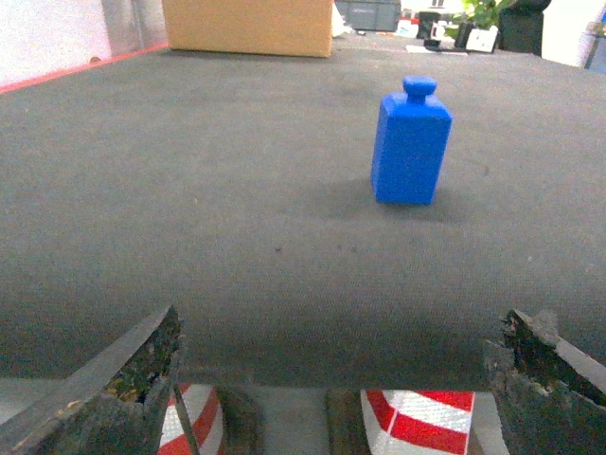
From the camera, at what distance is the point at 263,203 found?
0.978ft

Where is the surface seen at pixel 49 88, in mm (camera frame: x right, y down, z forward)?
(-418, -237, 607)

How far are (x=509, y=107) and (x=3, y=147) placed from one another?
692mm

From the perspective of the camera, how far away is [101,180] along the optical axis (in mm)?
320

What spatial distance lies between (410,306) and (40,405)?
0.188 metres

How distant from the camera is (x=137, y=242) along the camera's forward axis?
248 millimetres

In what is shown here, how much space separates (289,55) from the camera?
1075 millimetres

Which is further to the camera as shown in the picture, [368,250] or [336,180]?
[336,180]

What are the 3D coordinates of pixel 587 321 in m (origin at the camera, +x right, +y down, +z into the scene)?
(0.158, 0.049, 0.219)

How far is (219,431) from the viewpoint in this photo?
31.10 inches

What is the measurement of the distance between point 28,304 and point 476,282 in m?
0.259

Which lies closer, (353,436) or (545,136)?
(545,136)

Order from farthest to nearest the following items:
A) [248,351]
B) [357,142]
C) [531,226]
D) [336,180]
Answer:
[357,142] > [336,180] > [531,226] > [248,351]

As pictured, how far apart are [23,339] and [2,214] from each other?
11.1 centimetres

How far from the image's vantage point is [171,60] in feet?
3.035

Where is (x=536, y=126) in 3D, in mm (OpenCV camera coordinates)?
(311, -154, 531)

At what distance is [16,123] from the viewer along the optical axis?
1.466ft

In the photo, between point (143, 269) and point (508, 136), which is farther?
point (508, 136)

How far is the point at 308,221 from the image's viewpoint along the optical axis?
0.910 feet

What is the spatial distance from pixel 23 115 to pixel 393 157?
1.548 feet

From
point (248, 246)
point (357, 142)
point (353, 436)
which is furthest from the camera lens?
point (353, 436)

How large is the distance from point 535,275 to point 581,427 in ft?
0.624

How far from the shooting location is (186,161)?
36.4cm
